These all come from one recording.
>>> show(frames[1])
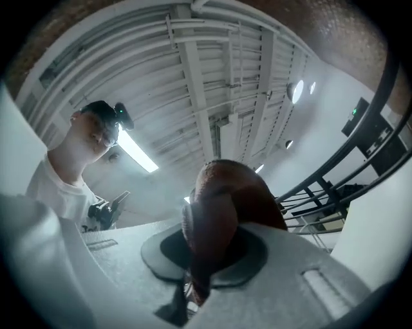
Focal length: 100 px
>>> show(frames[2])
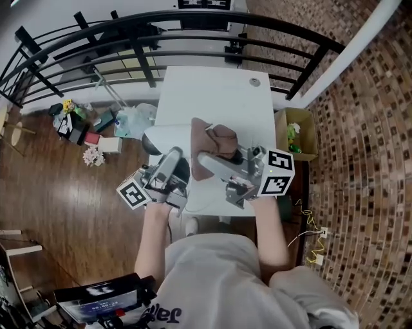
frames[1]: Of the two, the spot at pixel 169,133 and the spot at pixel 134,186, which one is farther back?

the spot at pixel 134,186

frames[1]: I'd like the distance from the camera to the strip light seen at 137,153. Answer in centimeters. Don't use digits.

one hundred thirteen centimetres

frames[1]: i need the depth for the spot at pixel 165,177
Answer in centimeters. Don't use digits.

two hundred sixty-nine centimetres

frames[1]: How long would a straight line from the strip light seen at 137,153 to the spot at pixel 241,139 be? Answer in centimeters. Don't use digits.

three hundred thirteen centimetres

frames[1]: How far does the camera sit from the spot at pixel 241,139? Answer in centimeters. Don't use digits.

three hundred twenty-seven centimetres

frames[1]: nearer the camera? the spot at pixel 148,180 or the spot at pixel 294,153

the spot at pixel 148,180

